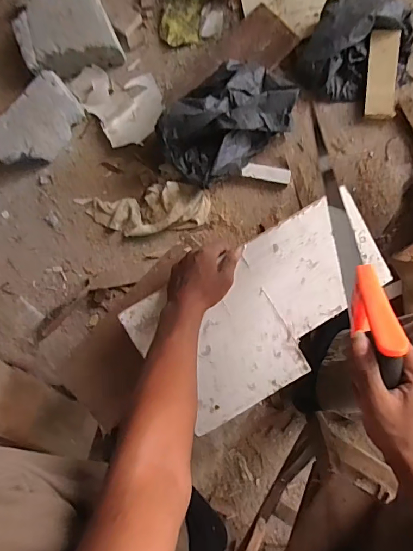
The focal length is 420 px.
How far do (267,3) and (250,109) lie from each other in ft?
0.94

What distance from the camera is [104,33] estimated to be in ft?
3.06

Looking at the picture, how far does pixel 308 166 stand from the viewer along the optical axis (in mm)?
889

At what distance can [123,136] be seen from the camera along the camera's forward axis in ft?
3.10

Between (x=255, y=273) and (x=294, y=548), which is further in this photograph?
(x=255, y=273)

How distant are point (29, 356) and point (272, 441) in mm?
569

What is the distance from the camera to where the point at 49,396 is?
0.91 metres

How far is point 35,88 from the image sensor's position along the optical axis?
0.94 m

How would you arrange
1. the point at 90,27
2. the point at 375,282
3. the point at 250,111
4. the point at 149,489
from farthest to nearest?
the point at 90,27 → the point at 250,111 → the point at 375,282 → the point at 149,489

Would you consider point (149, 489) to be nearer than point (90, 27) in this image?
Yes

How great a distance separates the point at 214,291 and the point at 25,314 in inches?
22.65

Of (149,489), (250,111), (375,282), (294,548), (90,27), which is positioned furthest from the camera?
(90,27)

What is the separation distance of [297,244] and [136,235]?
0.42 meters

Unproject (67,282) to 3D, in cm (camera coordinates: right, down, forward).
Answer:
(-30.7, 1.7, 95.1)

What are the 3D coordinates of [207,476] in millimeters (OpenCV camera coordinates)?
(2, 425, 874)

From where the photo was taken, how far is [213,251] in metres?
0.59

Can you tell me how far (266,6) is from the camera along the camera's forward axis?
0.93 m

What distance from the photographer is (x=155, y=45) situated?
97.0 cm

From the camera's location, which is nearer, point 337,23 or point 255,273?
point 255,273

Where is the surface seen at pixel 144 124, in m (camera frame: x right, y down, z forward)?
(-0.134, -0.328, 0.947)

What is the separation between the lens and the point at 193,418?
416 mm

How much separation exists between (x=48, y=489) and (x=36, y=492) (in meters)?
0.02

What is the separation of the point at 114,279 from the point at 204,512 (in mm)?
514
